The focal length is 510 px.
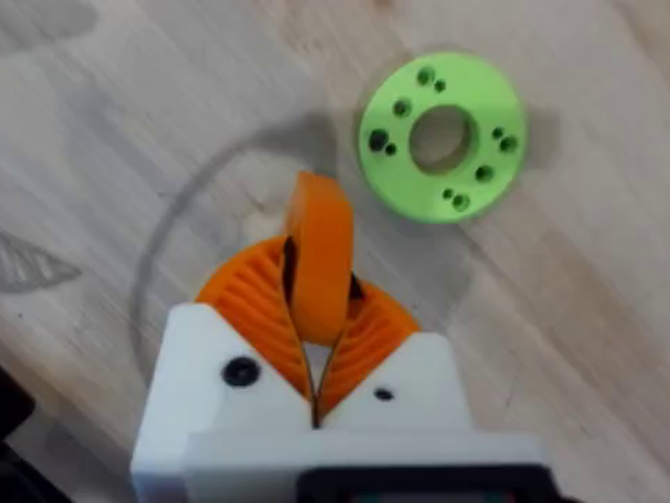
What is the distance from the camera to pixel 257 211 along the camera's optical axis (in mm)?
300

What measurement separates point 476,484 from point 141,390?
274 millimetres

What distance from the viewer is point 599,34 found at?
280mm

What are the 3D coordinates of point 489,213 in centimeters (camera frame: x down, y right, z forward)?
(-2.3, 9.0, 30.4)

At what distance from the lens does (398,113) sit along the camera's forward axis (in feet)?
0.90

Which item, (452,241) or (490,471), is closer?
(490,471)

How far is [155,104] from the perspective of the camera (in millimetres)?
282

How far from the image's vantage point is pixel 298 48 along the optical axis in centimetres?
27.7

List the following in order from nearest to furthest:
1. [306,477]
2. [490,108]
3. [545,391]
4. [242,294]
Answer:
[306,477] < [242,294] < [490,108] < [545,391]

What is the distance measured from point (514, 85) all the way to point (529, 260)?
0.10 m

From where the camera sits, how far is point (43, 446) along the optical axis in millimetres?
335

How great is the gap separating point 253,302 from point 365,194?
0.15 m

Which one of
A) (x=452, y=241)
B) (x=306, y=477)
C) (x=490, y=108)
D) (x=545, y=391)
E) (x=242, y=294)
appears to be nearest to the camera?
(x=306, y=477)

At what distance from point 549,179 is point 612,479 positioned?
0.21 meters

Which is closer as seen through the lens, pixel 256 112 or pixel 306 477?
pixel 306 477

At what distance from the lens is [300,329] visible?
0.559 ft

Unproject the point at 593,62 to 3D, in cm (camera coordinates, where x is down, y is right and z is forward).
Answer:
(-10.3, 14.0, 28.3)

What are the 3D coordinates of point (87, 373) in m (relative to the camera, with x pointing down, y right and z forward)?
(0.079, -0.160, 0.323)

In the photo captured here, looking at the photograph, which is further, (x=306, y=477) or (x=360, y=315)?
(x=360, y=315)

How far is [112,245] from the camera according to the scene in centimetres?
30.2

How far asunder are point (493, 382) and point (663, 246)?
12.8 centimetres

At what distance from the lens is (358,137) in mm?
290

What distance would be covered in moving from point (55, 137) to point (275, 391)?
233mm
